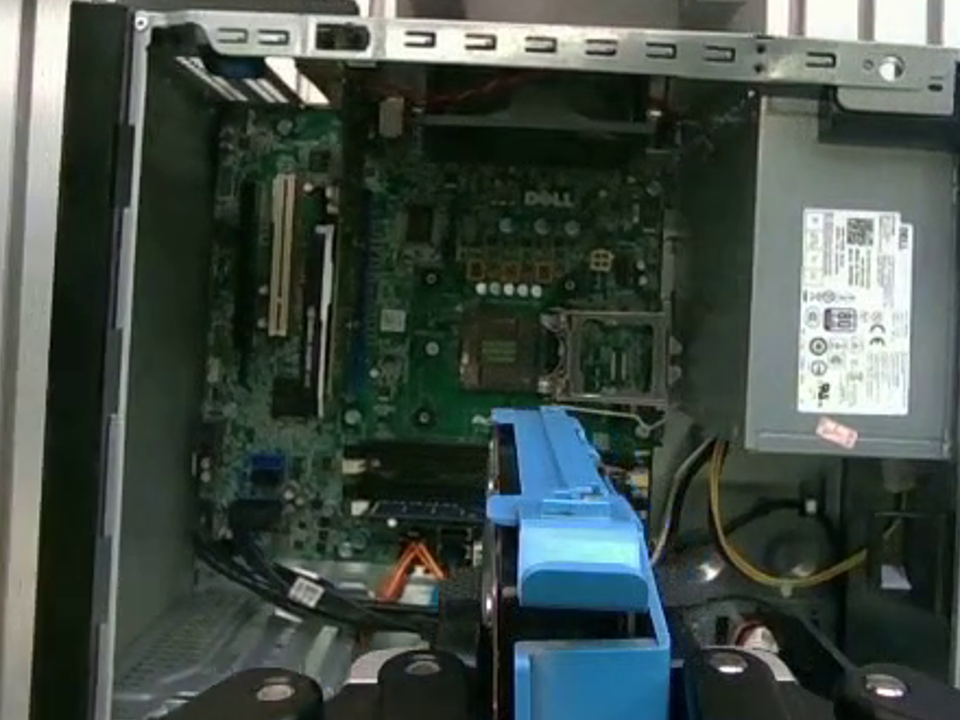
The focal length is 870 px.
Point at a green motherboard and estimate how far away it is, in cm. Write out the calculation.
Location: (404, 293)
Edge pixels: (209, 326), (668, 358)
Size in pixels = √((668 - 209)² + (358 - 326)²) = 460 px
True size ≈ 24.6 cm
Distance = focal length × true size / size in pixels = 870 × 24.6 / 460 = 46.5 cm
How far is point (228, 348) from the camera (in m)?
0.47
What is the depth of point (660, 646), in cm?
12.1
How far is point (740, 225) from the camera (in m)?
0.35
